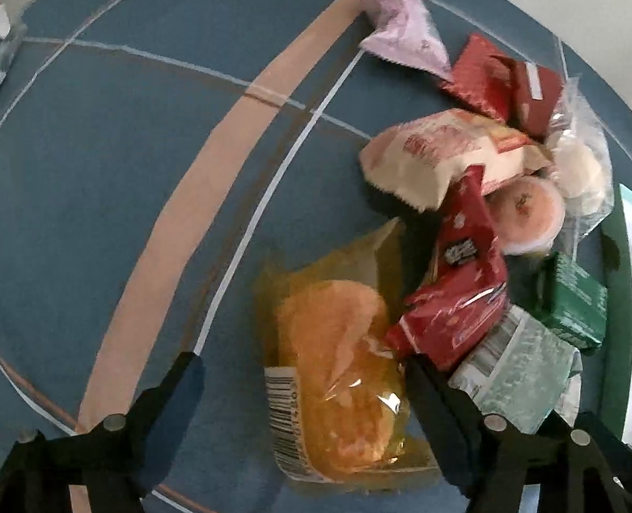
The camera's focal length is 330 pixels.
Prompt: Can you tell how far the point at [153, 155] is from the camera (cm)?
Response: 14.9 cm.

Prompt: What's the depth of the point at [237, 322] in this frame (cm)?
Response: 13.4 cm.

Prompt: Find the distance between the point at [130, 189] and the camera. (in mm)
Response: 143 mm.

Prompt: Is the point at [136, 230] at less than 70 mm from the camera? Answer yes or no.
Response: No.

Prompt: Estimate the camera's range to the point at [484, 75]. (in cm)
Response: 19.4 cm.

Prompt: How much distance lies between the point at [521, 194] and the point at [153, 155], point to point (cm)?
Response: 18.7 cm.

